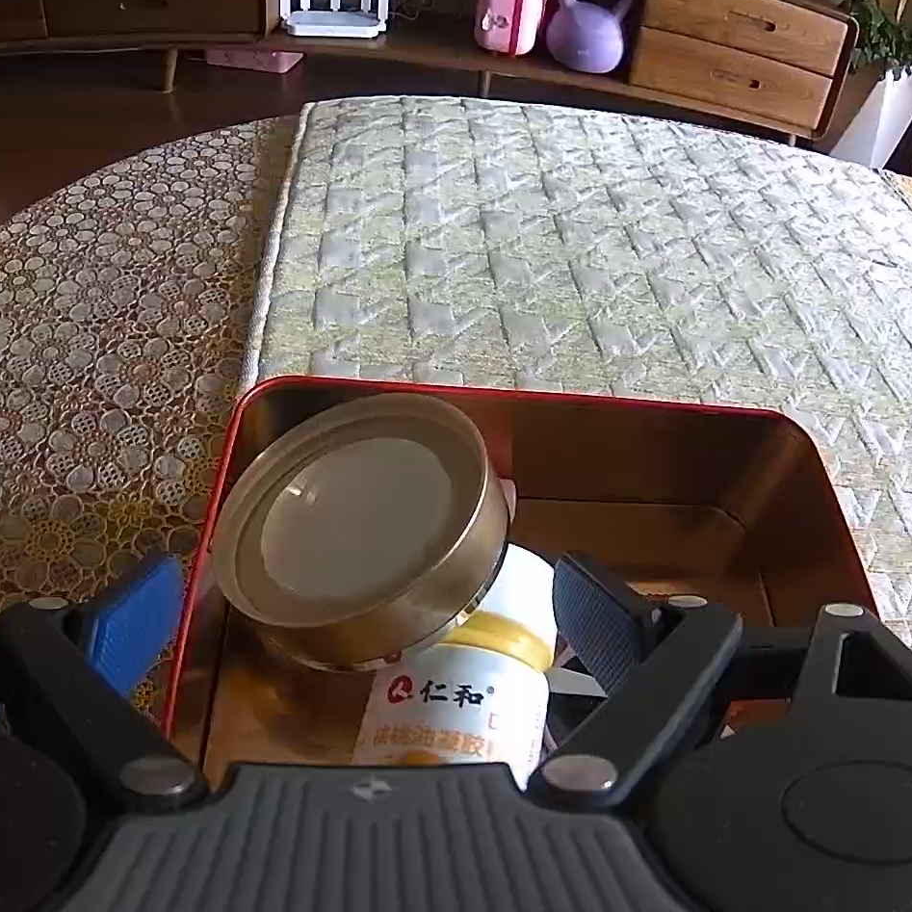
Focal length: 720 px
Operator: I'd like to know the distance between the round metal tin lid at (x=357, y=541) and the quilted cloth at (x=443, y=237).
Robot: ~0.242 meters
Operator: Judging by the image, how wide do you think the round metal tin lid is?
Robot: Around 0.069 meters, I'd say.
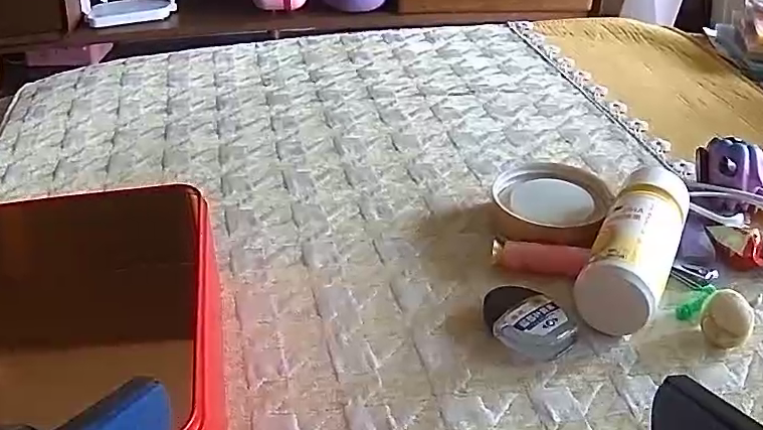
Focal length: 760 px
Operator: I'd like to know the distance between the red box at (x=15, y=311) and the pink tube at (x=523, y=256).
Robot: ~0.294 meters
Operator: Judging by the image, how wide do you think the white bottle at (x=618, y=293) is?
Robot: Around 0.042 meters, I'd say.
